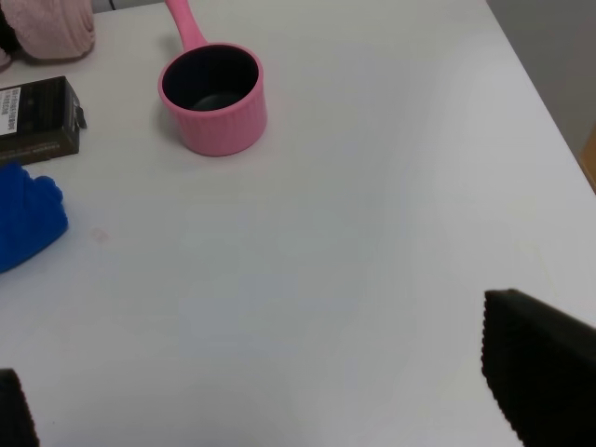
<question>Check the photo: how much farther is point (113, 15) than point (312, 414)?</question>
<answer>by 280 mm</answer>
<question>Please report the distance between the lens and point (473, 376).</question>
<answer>Point (473, 376) sits about 326 mm away.</answer>
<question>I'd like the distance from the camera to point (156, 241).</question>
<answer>Depth: 402 mm.</answer>
